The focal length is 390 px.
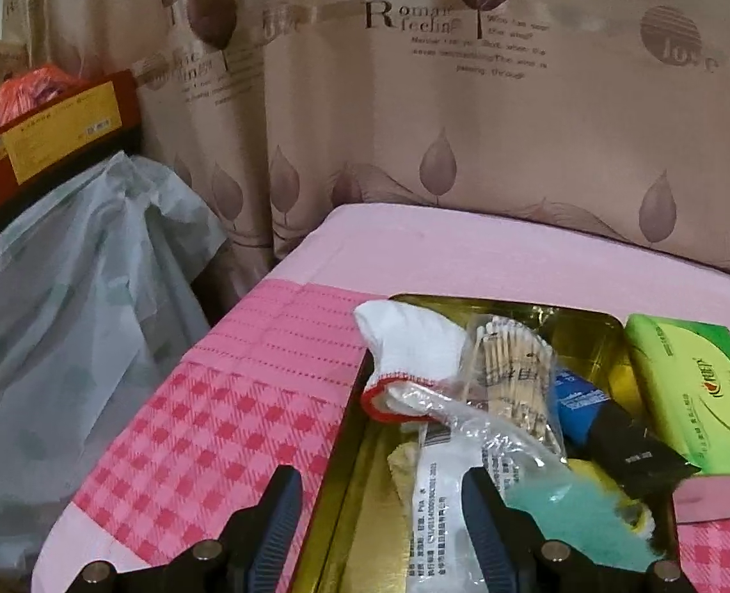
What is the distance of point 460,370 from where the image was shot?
0.20 metres

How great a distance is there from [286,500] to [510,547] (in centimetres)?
5.9

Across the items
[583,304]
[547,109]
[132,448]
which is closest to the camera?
[132,448]

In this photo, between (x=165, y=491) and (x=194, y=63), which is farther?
(x=194, y=63)

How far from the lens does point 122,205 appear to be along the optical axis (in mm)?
601

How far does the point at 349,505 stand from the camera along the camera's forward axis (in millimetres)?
195

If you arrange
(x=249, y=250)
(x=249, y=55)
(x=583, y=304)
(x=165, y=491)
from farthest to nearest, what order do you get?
1. (x=249, y=250)
2. (x=249, y=55)
3. (x=583, y=304)
4. (x=165, y=491)

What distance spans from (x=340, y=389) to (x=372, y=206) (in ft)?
1.10

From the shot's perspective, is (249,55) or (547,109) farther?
(249,55)

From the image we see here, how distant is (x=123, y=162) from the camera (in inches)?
24.28

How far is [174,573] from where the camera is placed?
5.9 cm

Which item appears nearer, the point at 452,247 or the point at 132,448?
the point at 132,448

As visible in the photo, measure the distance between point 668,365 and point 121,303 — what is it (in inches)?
29.09

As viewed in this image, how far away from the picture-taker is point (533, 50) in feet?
1.14

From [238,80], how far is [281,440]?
18.64 inches

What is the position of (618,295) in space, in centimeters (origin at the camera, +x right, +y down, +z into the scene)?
(25.6, -1.2, 34.2)

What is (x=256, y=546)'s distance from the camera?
2.80 inches

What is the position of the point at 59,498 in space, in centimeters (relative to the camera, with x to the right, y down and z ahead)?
(-54.6, 31.7, 46.5)

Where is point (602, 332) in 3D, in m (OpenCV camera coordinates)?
(0.173, 0.020, 0.250)

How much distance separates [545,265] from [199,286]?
2.553 ft

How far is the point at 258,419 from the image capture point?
26.3 centimetres

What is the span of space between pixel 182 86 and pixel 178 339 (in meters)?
0.51

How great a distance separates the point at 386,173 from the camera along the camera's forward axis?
0.54 m
